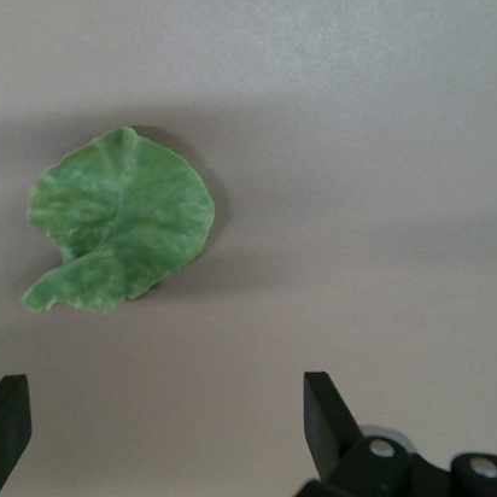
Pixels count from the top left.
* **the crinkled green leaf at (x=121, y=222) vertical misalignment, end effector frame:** 3.5 centimeters up
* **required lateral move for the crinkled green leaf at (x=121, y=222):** Left
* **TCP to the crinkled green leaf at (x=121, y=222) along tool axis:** 14.6 centimeters
